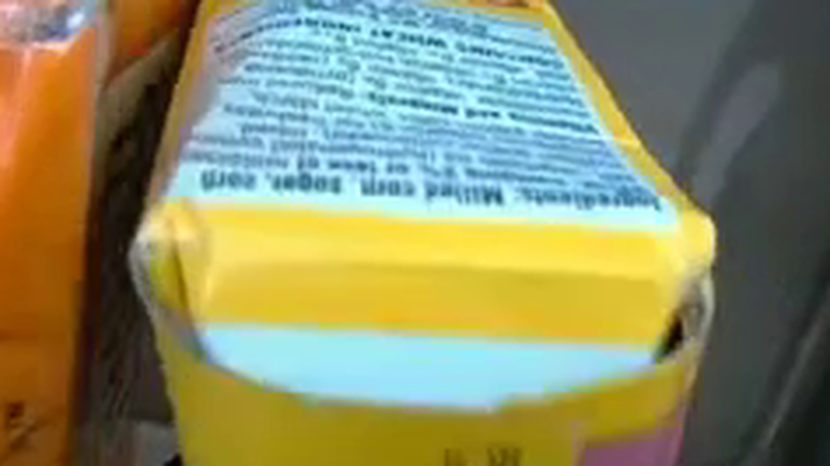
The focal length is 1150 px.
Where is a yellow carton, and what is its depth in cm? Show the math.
Pixel: (425, 257)
Edge pixels: (183, 434), (677, 434)
Size in pixels = 677 - 183 = 494 px
Actual size ≈ 3.2 cm
Distance from the camera = focal length · actual size / size in pixels = 1150 · 3.2 / 494 = 7.4 cm
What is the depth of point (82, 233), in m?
0.081
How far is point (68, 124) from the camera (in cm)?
7.7
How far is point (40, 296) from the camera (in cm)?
8.0
